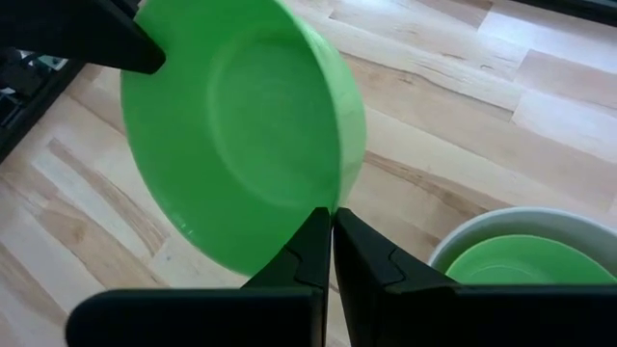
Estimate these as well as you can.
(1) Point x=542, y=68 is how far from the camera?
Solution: 308 millimetres
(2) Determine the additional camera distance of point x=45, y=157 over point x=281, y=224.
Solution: 250 millimetres
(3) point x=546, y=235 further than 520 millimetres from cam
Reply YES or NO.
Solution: NO
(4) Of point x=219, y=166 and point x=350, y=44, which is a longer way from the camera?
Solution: point x=350, y=44
